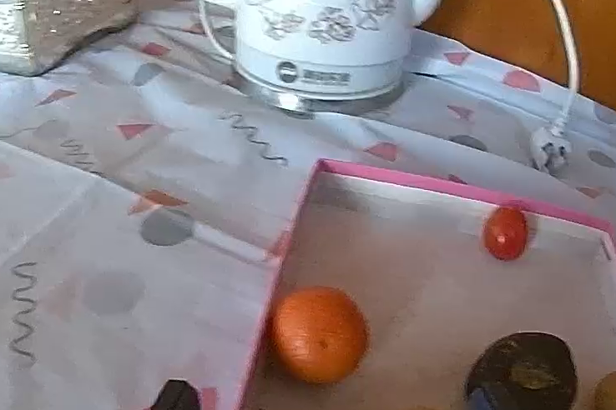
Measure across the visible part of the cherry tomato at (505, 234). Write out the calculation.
Physical size ≈ 3.0 cm
Endpoints: (505, 207), (505, 260)
Apparent size = 260 - 207 = 53 px
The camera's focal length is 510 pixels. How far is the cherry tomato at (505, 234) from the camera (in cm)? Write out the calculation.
Distance from the camera = focal length · physical size / apparent size = 510 · 3.0 / 53 = 28.9 cm
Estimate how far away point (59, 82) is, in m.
0.397
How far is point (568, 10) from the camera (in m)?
0.419
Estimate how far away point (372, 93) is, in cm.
40.2
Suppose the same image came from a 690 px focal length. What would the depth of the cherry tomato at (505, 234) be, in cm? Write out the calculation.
Distance from the camera = focal length · physical size / apparent size = 690 · 3.0 / 53 = 39.1 cm
